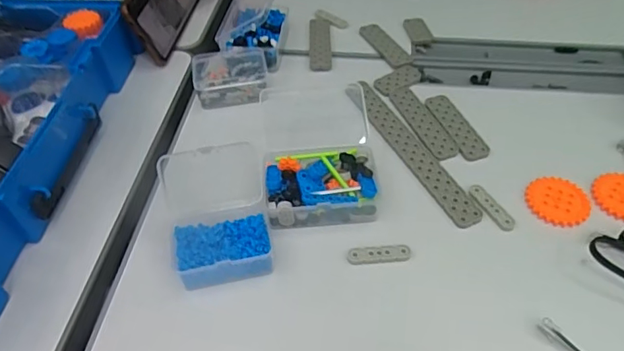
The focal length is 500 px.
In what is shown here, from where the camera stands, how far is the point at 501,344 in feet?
1.154

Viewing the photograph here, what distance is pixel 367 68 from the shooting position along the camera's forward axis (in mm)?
549

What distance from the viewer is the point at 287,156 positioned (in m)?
0.428

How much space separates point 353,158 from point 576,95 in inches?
10.15

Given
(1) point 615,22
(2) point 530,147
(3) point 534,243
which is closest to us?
(3) point 534,243

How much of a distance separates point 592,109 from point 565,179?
112mm

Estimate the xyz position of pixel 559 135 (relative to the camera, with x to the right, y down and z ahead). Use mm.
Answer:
(233, -38, 476)

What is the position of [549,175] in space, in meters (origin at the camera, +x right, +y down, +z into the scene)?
(0.208, 0.000, 0.441)

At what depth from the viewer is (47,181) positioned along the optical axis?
16.47 inches

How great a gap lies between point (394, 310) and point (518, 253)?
109 mm

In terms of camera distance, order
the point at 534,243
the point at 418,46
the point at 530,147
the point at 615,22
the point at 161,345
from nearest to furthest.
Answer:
1. the point at 161,345
2. the point at 534,243
3. the point at 530,147
4. the point at 418,46
5. the point at 615,22

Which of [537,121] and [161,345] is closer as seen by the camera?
[161,345]

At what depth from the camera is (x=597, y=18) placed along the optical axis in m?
0.677

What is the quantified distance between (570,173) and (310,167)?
22.8 cm

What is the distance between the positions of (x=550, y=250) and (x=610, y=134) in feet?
0.507

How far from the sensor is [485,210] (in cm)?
41.8

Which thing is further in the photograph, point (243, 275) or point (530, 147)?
point (530, 147)

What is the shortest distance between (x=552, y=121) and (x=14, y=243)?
1.589 ft

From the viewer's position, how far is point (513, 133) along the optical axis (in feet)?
1.573

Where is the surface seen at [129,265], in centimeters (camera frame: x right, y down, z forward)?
(-14.3, 7.1, 39.6)

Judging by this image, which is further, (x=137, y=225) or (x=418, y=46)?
(x=418, y=46)

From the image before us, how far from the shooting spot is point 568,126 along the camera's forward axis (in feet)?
1.584

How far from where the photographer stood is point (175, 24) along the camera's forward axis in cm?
60.4
